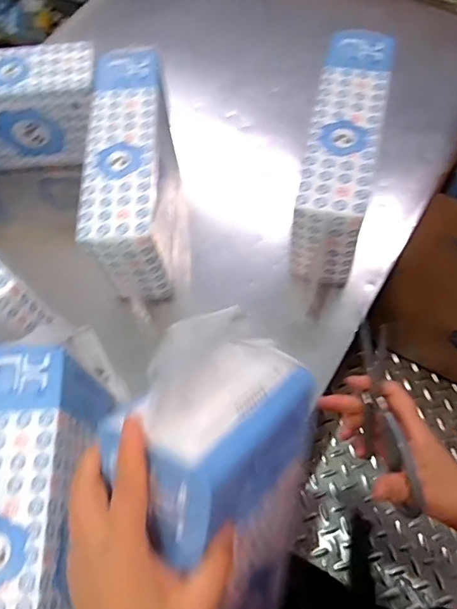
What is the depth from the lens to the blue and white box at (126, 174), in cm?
69.4
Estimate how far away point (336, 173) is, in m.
0.638
